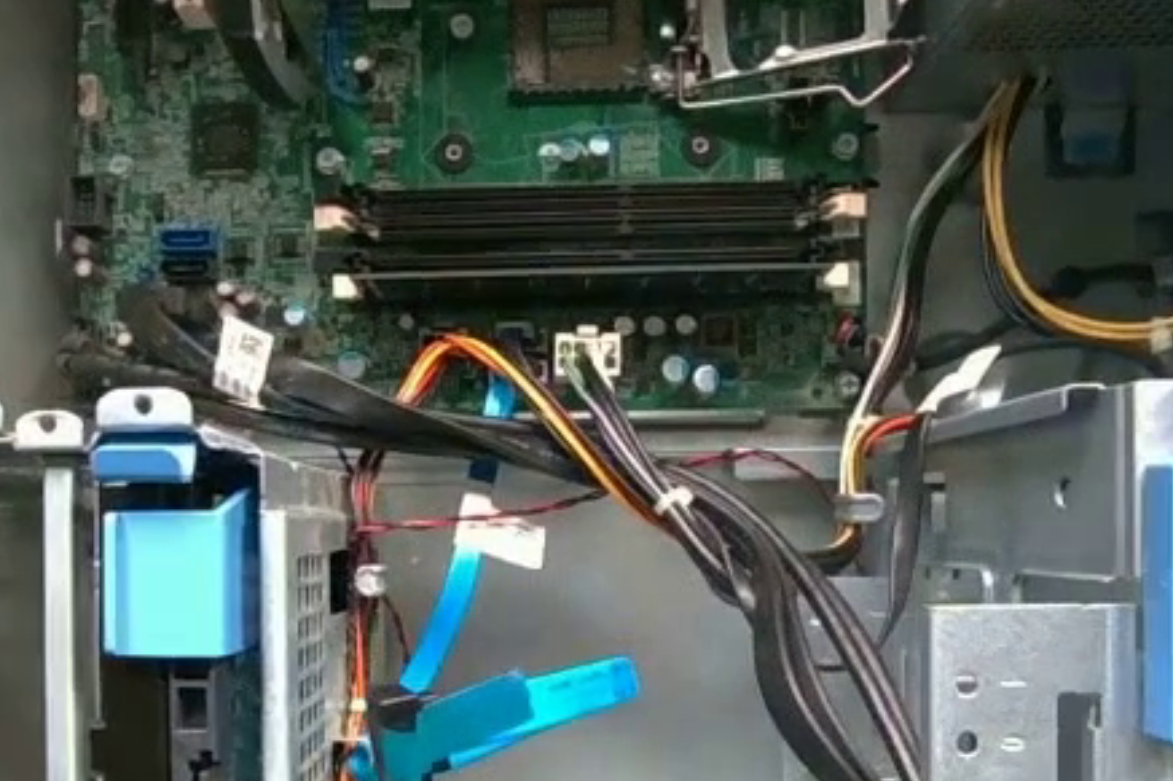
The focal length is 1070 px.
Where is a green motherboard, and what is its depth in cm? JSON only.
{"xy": [489, 130], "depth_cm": 32.6}
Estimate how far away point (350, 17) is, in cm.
32.6
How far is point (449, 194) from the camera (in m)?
0.320
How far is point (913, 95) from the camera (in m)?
0.313
